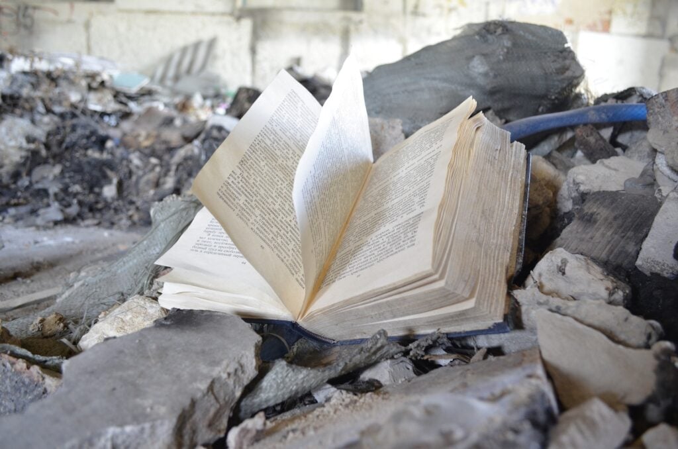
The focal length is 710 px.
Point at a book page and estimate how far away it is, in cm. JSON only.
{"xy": [332, 171], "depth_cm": 50.8}
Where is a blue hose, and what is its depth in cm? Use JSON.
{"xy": [576, 118], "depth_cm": 65.6}
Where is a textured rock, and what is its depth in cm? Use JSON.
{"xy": [478, 76], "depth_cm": 74.0}
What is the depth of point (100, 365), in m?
0.414
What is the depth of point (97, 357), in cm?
42.0
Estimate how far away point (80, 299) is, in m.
0.619
